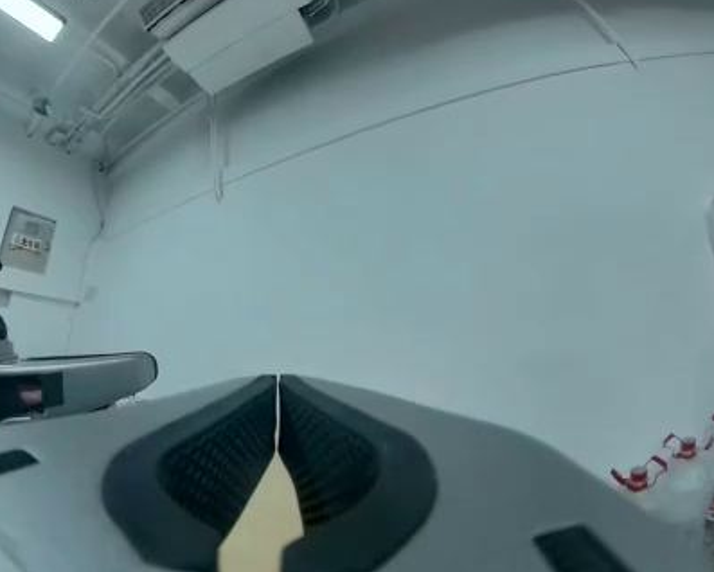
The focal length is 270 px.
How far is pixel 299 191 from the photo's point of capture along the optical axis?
1.386 metres

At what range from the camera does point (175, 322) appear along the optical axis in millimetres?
1489

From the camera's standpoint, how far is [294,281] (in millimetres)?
1322

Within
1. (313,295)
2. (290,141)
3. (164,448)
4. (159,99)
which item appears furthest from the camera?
(159,99)

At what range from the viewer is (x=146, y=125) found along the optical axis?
183.4 cm

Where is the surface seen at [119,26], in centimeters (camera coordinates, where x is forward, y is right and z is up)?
(91.9, -162.8, 192.2)

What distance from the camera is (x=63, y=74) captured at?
84.5 cm

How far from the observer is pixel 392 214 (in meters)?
1.243

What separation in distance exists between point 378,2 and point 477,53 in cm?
85.0

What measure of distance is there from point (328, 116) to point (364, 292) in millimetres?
1079

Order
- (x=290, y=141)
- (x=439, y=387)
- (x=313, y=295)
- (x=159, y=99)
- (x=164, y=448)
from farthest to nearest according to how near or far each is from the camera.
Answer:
(x=159, y=99)
(x=290, y=141)
(x=313, y=295)
(x=439, y=387)
(x=164, y=448)

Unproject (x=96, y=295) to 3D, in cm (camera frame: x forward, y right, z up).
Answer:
(180.4, -238.1, -19.9)

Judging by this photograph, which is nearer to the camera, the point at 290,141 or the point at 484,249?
the point at 484,249

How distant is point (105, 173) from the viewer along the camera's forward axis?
2.002 metres

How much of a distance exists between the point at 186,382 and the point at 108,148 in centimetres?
261.8

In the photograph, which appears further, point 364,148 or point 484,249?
point 364,148

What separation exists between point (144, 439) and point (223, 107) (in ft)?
8.077

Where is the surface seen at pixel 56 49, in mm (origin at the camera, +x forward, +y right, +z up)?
(743, -2209, 1812)

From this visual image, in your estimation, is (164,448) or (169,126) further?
(169,126)

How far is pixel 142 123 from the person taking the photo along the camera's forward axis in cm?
180.0

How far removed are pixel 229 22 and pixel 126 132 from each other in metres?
1.804

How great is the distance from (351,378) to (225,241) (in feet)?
3.419

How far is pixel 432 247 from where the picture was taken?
46.58 inches
